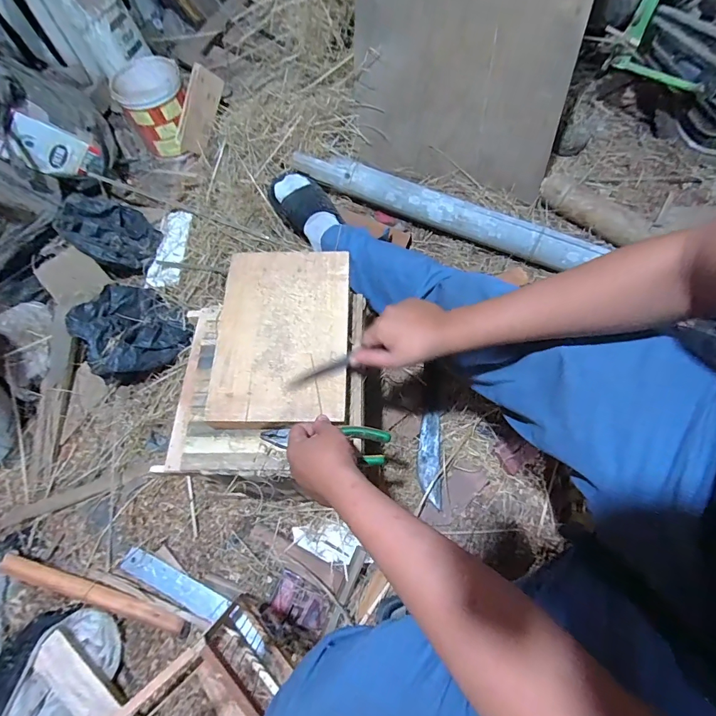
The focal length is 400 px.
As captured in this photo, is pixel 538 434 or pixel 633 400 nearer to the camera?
pixel 633 400

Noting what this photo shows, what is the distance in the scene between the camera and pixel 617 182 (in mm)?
1098

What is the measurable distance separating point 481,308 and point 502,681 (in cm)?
35.6

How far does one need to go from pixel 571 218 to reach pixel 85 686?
1344 millimetres

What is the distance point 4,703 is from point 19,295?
0.813 m

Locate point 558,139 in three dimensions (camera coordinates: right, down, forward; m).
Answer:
(0.571, -0.621, 1.145)

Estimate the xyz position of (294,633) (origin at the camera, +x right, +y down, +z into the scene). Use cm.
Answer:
(-10.6, 46.1, 67.4)

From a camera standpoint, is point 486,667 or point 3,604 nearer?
point 486,667

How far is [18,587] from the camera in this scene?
676 millimetres

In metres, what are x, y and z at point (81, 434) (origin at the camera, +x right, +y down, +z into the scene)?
(-0.576, 0.158, 0.837)

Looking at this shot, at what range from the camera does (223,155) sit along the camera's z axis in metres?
1.037

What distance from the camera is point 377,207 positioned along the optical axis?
102.8 centimetres

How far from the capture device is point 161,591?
698 mm

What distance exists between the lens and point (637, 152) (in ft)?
3.744

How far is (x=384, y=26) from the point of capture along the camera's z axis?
2.922ft

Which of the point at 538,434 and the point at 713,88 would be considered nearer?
the point at 538,434

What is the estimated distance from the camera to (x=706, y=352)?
0.398 m

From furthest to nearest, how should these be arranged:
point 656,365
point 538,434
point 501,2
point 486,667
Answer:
point 501,2, point 538,434, point 656,365, point 486,667

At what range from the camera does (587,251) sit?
88.8cm

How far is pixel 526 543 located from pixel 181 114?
1276 mm

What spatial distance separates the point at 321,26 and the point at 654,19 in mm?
867

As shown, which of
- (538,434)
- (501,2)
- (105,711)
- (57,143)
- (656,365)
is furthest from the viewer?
(57,143)

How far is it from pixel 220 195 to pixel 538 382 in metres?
0.896
